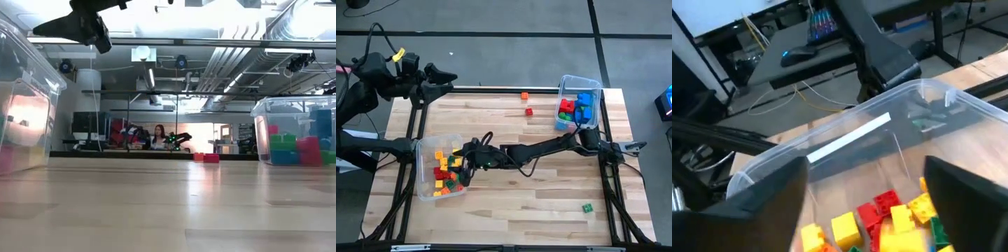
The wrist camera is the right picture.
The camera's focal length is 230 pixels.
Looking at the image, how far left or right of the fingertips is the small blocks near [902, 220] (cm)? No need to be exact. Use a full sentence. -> The side offset from the fingertips to the small blocks near [902, 220] works out to 6 cm to the right.
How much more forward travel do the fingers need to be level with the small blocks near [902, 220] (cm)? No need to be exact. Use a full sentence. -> The forward offset of the small blocks near [902, 220] from the gripper's fingertips along the tool axis is 11 cm.
